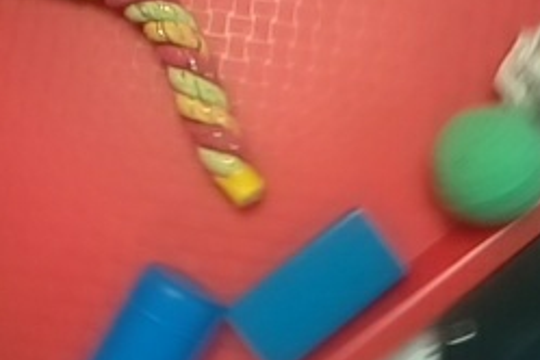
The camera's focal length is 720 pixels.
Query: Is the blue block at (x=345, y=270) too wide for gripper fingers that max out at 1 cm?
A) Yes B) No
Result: A
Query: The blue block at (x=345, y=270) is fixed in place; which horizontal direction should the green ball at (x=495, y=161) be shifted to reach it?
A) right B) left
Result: B
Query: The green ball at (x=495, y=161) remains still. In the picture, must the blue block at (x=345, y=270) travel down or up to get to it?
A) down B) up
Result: B
